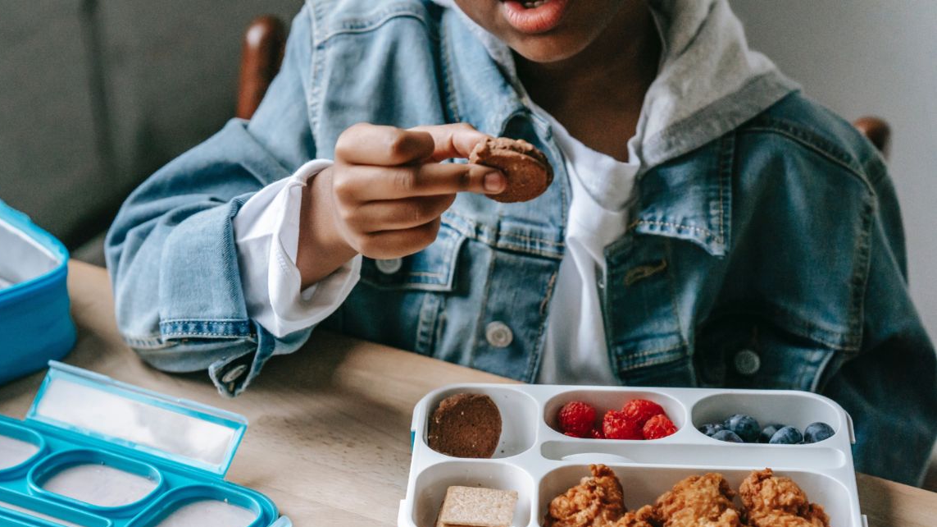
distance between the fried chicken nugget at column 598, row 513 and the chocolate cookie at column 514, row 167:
203 mm.
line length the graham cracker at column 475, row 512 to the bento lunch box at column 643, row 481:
105 mm.
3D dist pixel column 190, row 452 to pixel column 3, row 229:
265 mm.
